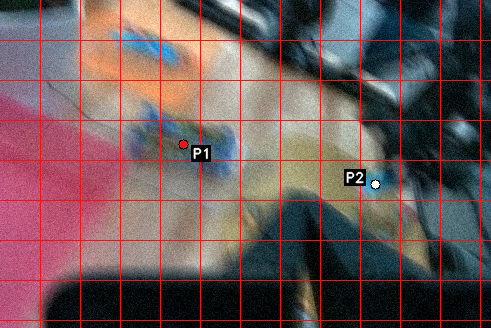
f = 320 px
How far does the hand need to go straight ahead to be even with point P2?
Approx. 362 millimeters.
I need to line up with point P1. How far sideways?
Left: 143 millimeters.
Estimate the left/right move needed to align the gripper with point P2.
Right: 146 millimeters.
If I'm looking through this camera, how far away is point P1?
Approx. 438 millimeters.
